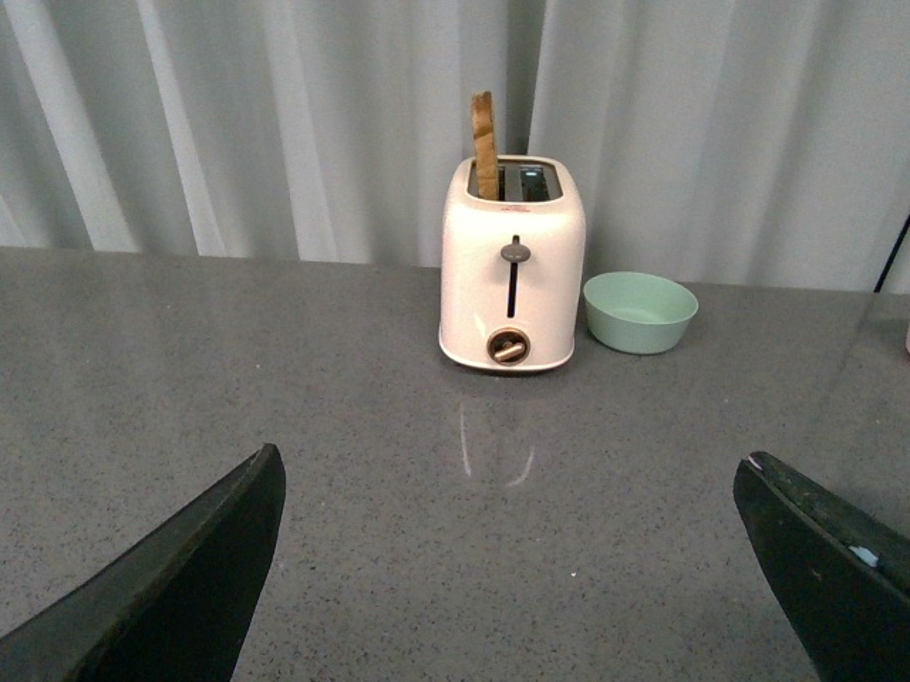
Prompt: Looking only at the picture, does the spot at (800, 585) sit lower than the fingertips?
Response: yes

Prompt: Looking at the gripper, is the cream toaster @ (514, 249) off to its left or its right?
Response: right

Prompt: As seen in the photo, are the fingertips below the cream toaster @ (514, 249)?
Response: yes

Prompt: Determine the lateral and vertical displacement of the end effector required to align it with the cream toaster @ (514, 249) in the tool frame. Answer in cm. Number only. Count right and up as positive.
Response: 4, -9

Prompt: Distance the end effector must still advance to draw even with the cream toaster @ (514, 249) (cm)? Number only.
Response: 36

